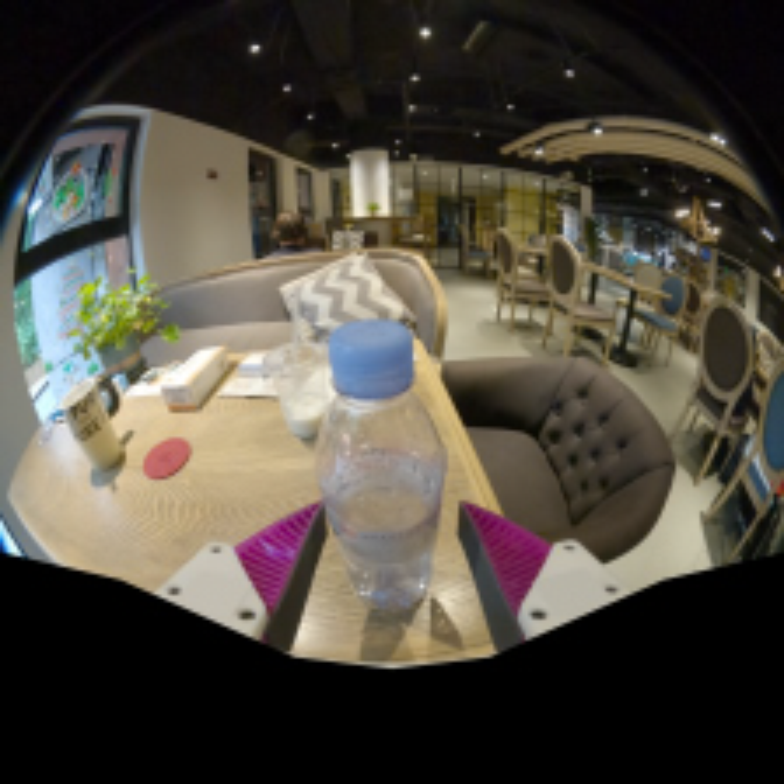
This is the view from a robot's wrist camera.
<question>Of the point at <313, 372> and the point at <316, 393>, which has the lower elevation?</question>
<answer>The point at <316, 393> is lower.</answer>
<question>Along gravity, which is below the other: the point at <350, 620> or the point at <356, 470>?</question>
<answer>It's the point at <350, 620>.</answer>
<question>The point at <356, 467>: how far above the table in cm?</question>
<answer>It's 18.3 centimetres up.</answer>
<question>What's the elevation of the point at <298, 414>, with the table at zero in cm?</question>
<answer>Its height is 3.9 centimetres.</answer>
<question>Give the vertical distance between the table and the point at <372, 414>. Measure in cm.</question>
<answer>Its height is 19.9 centimetres.</answer>
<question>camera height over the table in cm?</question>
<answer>It's 26.0 centimetres up.</answer>
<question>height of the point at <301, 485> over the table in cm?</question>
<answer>It's 0.0 centimetres up.</answer>
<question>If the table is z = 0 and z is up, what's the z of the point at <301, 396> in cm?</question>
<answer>It's 6.8 centimetres up.</answer>
